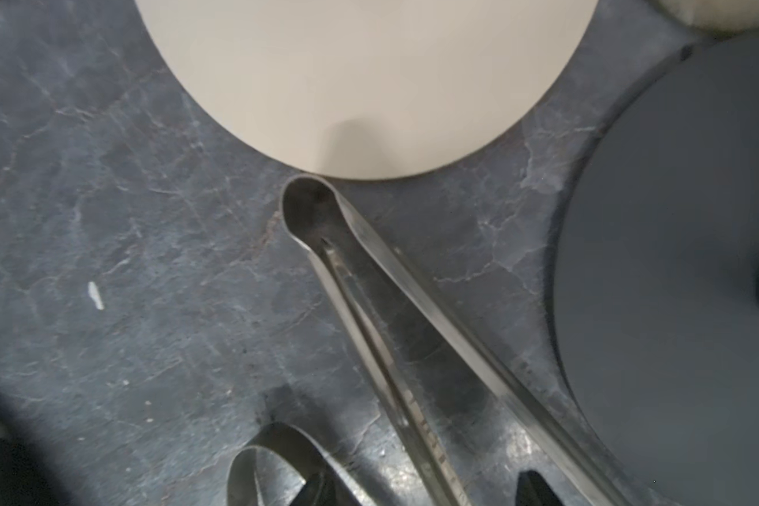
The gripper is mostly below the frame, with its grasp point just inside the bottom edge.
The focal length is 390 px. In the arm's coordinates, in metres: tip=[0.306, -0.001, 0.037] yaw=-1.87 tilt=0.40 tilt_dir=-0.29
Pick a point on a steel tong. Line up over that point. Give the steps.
Steel tong: at (426, 430)
Where the gripper would land: (427, 433)
Offset right in the image ≈ 0.000 m
Offset up in the image ≈ 0.001 m
Image right, in the arm's axes = (cos(yaw), sin(yaw)) = (cos(-1.87), sin(-1.87)) = (-0.295, -0.956)
Image up, in the arm's axes = (-sin(yaw), cos(yaw)) = (0.956, -0.295)
Move = offset right × image right + offset up × image up = 0.000 × (-0.295, -0.956) + 0.001 × (0.956, -0.295) = (0.001, 0.000) m
Target = tip + move = (0.306, -0.001) + (0.001, 0.000) = (0.307, -0.001) m
Length of the move = √(0.001² + 0.000²) = 0.001 m
Lined up already (within 0.02 m)? 0.001 < 0.02, so yes
